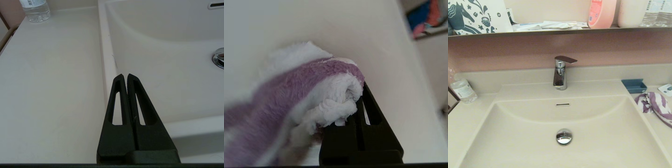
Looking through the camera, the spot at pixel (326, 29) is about 5in away.
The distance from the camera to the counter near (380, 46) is 5in.
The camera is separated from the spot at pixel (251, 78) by 5in.
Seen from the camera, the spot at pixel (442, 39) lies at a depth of 42in.
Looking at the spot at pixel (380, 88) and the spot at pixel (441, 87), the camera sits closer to the spot at pixel (380, 88).
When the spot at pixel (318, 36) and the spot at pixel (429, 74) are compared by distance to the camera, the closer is the spot at pixel (318, 36).
